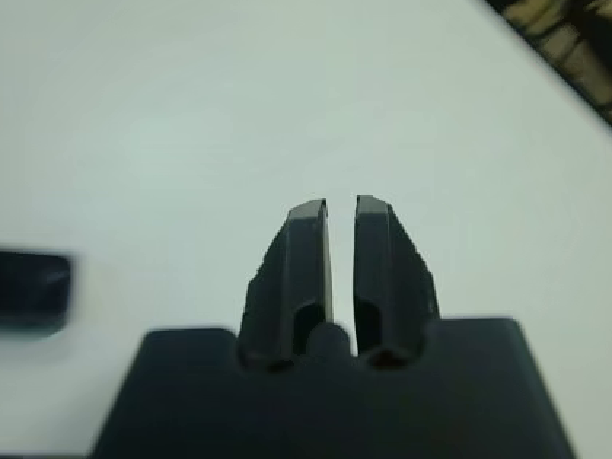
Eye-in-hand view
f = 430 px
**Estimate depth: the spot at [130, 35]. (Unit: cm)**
About 26.7 centimetres

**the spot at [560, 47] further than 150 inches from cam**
No

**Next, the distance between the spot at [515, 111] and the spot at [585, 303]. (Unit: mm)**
About 198 millimetres

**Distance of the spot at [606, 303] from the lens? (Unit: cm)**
About 31.6 centimetres

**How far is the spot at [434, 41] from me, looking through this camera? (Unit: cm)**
About 41.1 centimetres

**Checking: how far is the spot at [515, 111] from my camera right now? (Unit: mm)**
About 407 millimetres

